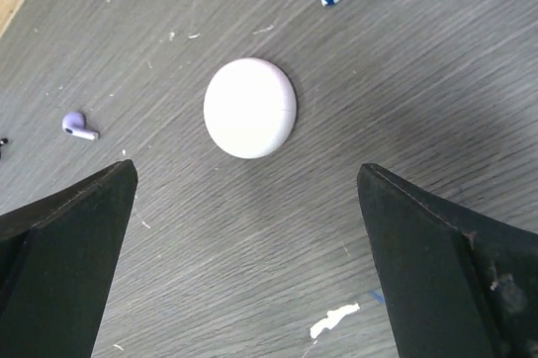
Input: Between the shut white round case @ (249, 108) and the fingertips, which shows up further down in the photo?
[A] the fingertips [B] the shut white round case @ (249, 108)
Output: A
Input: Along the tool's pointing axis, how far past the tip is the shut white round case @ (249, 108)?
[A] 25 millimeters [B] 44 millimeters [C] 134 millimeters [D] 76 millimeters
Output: B
